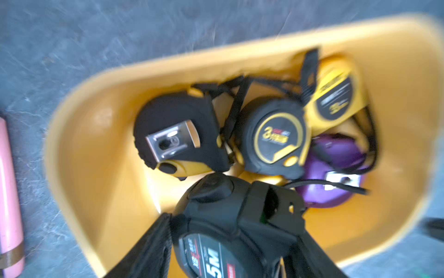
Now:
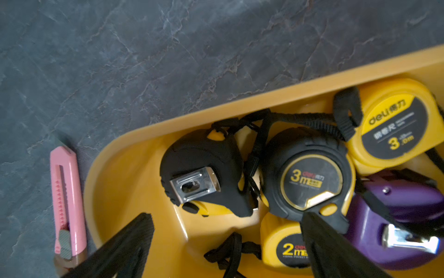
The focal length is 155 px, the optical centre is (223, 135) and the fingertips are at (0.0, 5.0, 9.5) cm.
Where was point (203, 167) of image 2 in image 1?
[182, 121]
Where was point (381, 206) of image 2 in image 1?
[326, 155]
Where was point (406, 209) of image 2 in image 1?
[340, 157]
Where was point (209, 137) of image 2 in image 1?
[188, 93]
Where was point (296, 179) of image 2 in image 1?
[267, 136]
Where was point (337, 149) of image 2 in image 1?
[299, 110]
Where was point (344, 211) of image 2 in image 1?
[301, 162]
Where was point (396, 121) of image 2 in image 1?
[336, 91]
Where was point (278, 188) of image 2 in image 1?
[253, 144]
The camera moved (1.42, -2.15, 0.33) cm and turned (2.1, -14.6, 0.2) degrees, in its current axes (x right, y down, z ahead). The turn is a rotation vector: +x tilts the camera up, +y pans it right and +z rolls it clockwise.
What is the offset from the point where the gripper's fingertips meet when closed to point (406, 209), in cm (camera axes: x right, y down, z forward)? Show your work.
Match in image 1: (340, 157)
Lens distortion: small, but non-square pixels can throw off triangulation
Depth: about 10.6 cm
Right of the camera: about 12.5 cm
Down from the camera: about 4.7 cm
Offset = (right, down, depth) - fingertips = (12.5, 4.7, 10.6) - (0.0, 5.0, 9.5) = (12.5, -0.3, 1.1) cm
If I closed now, would that point be between the fingertips? no
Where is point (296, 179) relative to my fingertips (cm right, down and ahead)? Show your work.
Match in image 1: (267, 136)
Lens distortion: small, but non-square pixels can throw off triangulation
Depth: about 10.5 cm
Right of the camera: about 4.9 cm
Down from the camera: about 2.8 cm
Offset = (right, down, depth) - fingertips = (4.9, 2.8, 10.5) - (0.0, 5.0, 9.5) = (4.9, -2.2, 1.0) cm
If I closed now, would that point be between the fingertips? no
